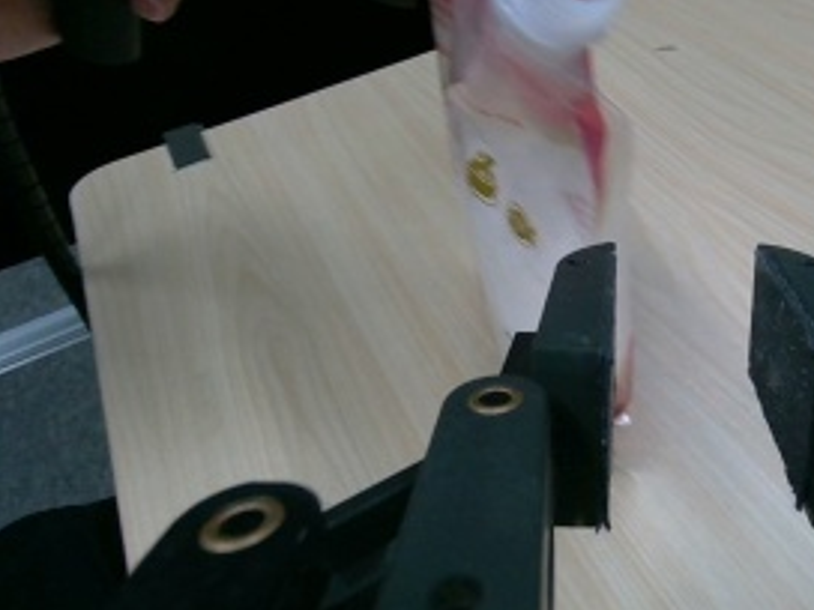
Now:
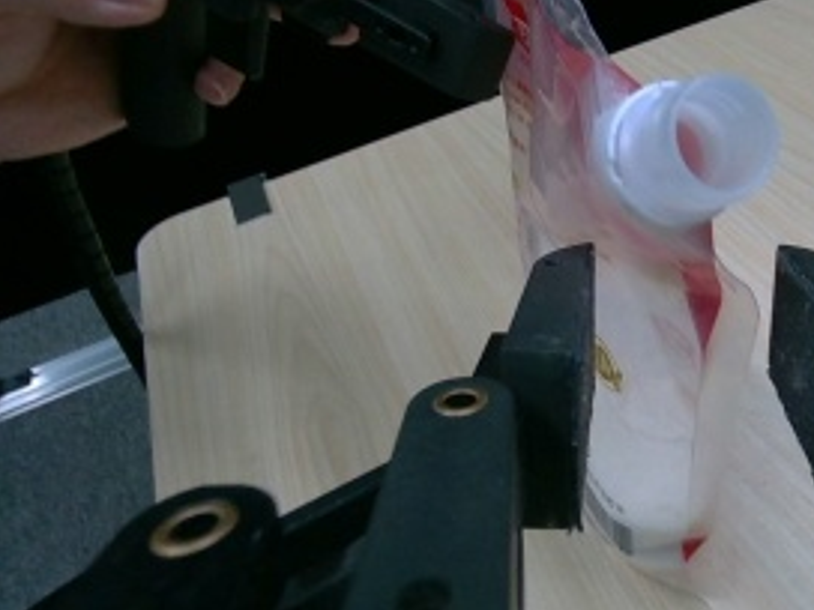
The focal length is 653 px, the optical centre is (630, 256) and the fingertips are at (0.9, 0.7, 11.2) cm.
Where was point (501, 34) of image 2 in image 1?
out of view
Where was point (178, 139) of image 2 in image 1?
[113, 57]
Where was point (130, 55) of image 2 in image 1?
out of view
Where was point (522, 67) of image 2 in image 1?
out of view
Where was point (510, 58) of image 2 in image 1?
out of view
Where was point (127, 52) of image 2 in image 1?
out of view
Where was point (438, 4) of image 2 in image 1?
out of view
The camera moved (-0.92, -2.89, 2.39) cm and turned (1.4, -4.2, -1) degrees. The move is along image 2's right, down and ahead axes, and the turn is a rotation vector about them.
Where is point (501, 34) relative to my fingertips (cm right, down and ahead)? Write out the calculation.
Same point in image 1: out of view, so can't triangulate
Estimated depth ~ 17.7 cm
Right of the camera = (x - centre x) * depth / focal length = (501 - 630) * 17.7 / 653 = -3.5 cm
Down from the camera = (y - centre y) * depth / focal length = (34 - 256) * 17.7 / 653 = -6.0 cm
From the fingertips = (right, down, depth) - fingertips = (-3.5, -6.0, 17.7) - (0.9, 0.7, 11.2) = (-4.4, -6.7, 6.5) cm
Between the fingers? no
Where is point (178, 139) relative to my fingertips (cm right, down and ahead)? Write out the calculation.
Same point in image 1: (113, 57)
Lens distortion: small
With the camera's turn undone = (113, 57) rotated by (-1.4, 4.2, 1) degrees = (193, 76)
Disparity in y = 76 - 139 = -63 px
Pixels from centre = 76 - 256 = -180 px
Depth = (focal length * move down - pixels from centre * move ahead) / disparity = (653 * (-2.89) - (-180) * 2.39) / (-63) = (-1887.17 - (-430.2)) / (-63) = -1456.97 / (-63) = 23.1 cm
Right of the camera ~ -16.2 cm
Down from the camera ~ -4.2 cm
From the fingertips = (right, down, depth) - fingertips = (-16.2, -4.2, 23.1) - (0.9, 0.7, 11.2) = (-17.1, -4.9, 11.9) cm
Between the fingers? no
